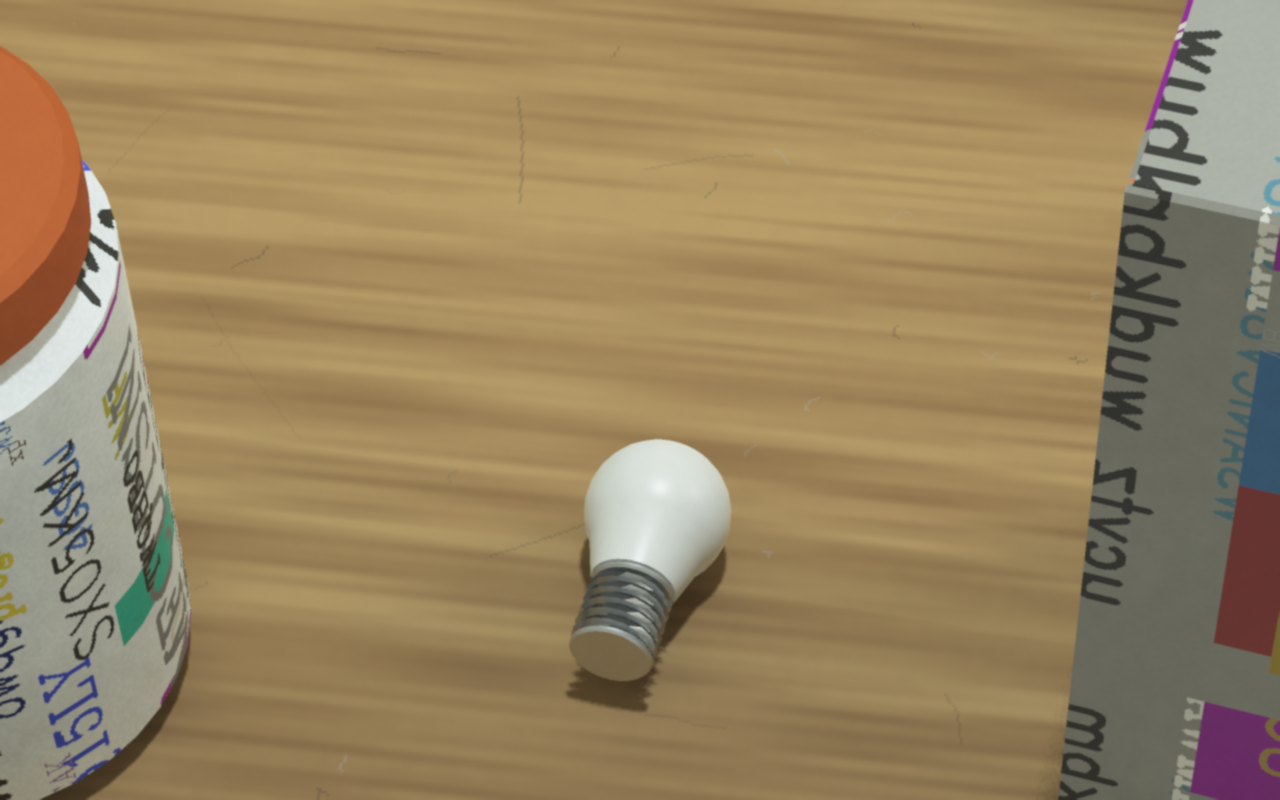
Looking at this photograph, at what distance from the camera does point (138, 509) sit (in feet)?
1.806

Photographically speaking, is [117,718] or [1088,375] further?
[1088,375]

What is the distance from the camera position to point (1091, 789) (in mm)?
519

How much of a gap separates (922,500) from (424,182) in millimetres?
113

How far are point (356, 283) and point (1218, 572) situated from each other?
0.216 metres

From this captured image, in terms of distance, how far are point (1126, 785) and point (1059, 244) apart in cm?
15.4

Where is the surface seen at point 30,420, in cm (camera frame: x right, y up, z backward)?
(-8.4, -0.3, -51.1)

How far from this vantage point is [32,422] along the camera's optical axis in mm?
512

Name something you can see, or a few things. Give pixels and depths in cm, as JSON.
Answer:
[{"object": "bulb", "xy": [644, 551], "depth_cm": 58.2}]

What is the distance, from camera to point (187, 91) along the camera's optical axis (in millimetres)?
676

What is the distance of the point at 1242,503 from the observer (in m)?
0.462

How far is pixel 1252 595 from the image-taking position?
47.5 cm

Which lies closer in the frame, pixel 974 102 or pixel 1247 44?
pixel 1247 44

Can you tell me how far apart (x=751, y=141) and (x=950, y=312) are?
5.3 centimetres

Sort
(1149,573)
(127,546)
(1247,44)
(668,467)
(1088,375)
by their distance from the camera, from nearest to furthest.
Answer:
1. (1247,44)
2. (1149,573)
3. (127,546)
4. (668,467)
5. (1088,375)

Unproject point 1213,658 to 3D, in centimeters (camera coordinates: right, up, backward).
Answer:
(7.6, -3.4, -48.8)

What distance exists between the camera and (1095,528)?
0.475 metres

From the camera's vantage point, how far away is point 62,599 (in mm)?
541
